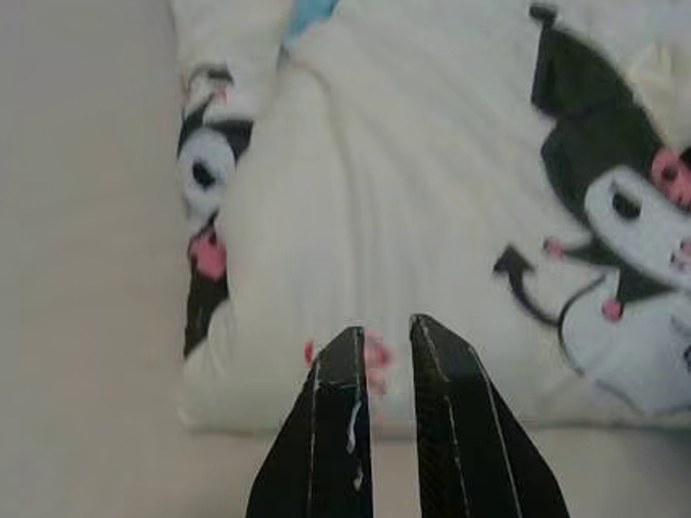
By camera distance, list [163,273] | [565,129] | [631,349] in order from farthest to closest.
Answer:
1. [163,273]
2. [565,129]
3. [631,349]

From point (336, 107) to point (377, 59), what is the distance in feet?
0.15

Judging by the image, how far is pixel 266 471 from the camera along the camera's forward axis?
7.9 centimetres

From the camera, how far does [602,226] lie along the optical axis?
1.122 feet

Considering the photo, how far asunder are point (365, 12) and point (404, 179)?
12.7 centimetres

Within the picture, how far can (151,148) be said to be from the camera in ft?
1.66

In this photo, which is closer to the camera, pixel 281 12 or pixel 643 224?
pixel 643 224

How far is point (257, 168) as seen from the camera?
13.98 inches

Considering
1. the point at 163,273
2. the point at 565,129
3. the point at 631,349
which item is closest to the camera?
the point at 631,349

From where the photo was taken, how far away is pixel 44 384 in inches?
15.09

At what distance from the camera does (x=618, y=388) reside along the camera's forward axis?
1.073 feet

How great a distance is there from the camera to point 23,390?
1.250ft

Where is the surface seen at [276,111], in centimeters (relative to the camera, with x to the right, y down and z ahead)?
(-4.0, -8.4, 37.6)

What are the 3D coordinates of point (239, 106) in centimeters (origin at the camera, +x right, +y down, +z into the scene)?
(-6.8, -9.8, 42.2)

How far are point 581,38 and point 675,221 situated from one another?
137 millimetres

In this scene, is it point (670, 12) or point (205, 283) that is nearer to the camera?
point (205, 283)

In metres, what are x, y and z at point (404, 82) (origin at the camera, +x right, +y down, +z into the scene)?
(0.034, -0.102, 0.380)

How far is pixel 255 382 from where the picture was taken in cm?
32.9

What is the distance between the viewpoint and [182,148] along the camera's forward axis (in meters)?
0.43

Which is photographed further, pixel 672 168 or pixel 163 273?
pixel 163 273

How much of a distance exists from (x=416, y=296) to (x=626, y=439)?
15.0 centimetres

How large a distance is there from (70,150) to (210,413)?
10.51 inches

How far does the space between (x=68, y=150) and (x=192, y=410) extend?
0.26 m
